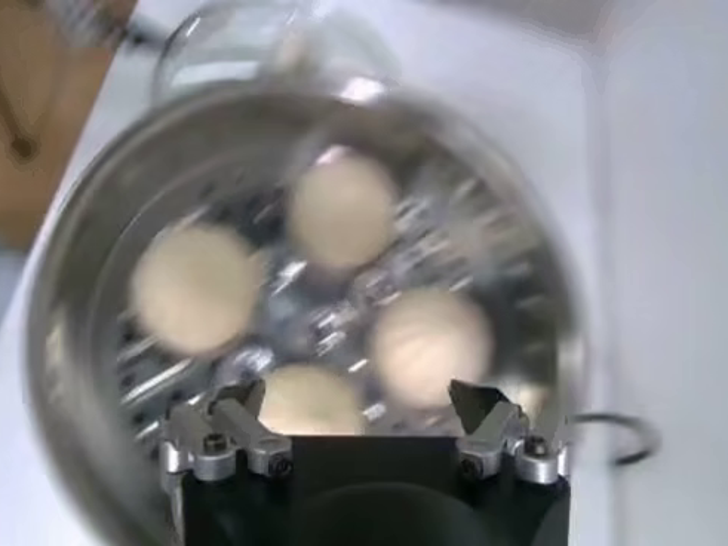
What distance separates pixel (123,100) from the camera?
20 inches
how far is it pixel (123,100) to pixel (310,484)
20 inches
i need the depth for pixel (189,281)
11 inches
